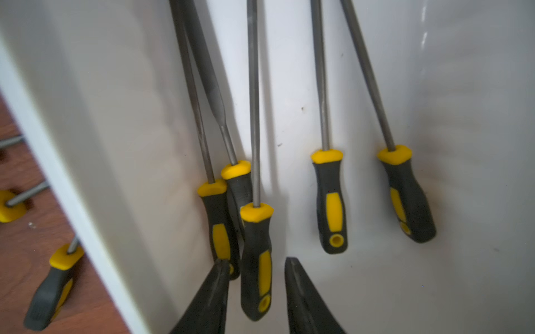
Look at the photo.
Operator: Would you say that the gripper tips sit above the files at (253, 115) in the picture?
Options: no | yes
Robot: no
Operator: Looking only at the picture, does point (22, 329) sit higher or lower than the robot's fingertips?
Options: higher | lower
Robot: lower
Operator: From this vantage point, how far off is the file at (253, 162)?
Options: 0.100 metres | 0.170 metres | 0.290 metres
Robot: 0.100 metres
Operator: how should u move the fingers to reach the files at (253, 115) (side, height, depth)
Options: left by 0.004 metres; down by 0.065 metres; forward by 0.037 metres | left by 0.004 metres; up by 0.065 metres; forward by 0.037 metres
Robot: left by 0.004 metres; up by 0.065 metres; forward by 0.037 metres
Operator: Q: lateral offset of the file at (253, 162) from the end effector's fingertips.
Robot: Left by 0.004 metres.
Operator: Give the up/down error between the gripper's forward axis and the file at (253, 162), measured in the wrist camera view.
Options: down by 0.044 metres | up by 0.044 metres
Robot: up by 0.044 metres
